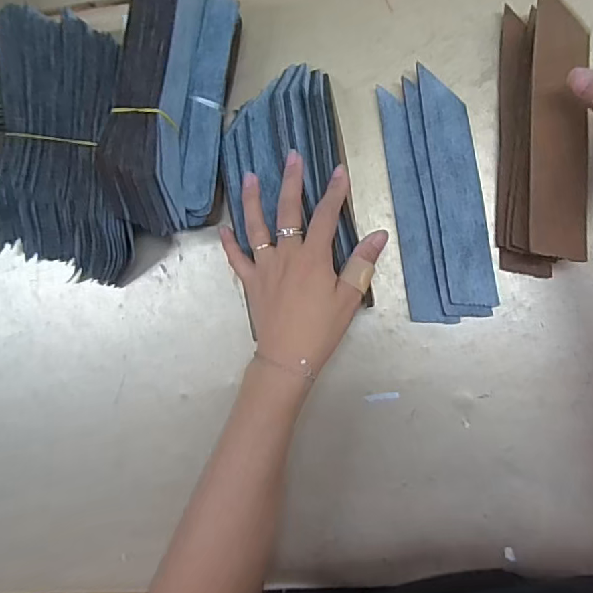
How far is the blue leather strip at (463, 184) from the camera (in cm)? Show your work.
Edge pixels: (435, 76), (472, 307)
Actual span ≈ 19.2 cm
Span in pixels = sqrt((472 - 435)^2 + (307 - 76)^2) = 234 px
Focal length ≈ 500 px
Distance = focal length * actual span / span in pixels = 500 * 19.2 / 234 = 41.0 cm
